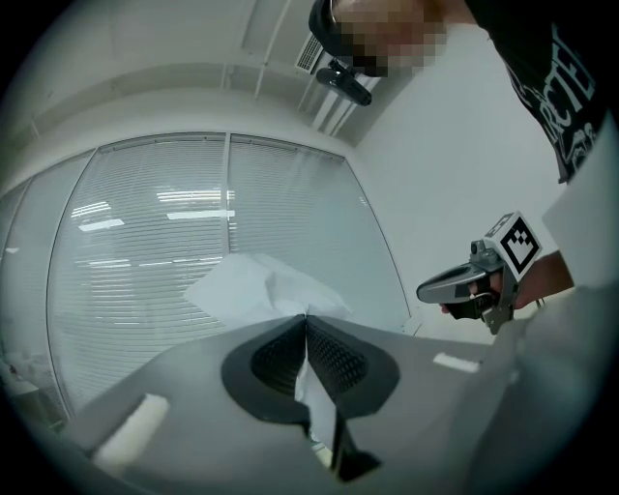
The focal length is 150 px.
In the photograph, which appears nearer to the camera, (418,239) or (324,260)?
(324,260)

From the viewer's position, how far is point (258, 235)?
0.67 m

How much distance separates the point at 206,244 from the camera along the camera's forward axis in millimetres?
541

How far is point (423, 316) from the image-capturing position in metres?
0.93

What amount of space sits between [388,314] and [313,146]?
55.56 inches

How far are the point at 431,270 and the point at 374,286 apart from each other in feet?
1.69

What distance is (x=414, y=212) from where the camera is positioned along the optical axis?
3.365 feet

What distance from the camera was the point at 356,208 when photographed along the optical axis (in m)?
1.08

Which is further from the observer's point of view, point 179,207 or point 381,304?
point 381,304

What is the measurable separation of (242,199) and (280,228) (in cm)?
24.9

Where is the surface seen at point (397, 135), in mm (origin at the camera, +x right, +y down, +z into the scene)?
(837, -1062, 1056)

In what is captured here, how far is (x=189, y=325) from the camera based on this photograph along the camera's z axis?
409 mm

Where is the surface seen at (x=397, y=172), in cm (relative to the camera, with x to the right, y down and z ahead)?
(79.2, -68.2, 112.3)

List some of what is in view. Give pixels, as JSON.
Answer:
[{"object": "paper", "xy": [255, 288]}]

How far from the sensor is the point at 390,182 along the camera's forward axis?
1188mm

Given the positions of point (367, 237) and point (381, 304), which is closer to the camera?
point (381, 304)

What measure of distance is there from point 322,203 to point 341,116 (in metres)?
1.10

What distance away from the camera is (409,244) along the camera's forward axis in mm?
1064
